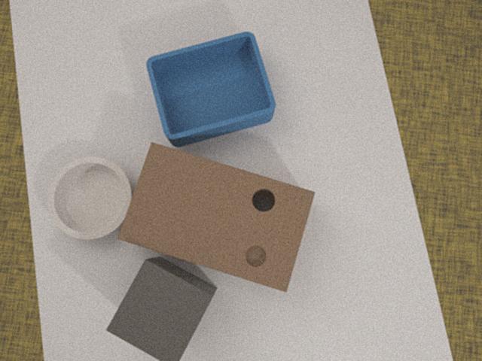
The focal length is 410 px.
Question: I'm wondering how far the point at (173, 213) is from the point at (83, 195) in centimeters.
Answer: about 9.0 cm

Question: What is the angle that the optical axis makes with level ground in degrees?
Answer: about 82°

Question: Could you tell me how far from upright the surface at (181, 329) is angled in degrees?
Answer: about 90°

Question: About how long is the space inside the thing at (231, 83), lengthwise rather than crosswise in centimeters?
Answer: about 8.2 cm

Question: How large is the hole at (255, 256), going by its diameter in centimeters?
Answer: about 1.5 cm

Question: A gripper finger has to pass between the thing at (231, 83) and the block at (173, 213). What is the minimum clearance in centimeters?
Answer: about 0.8 cm

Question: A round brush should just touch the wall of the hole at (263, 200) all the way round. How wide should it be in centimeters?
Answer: about 1.7 cm

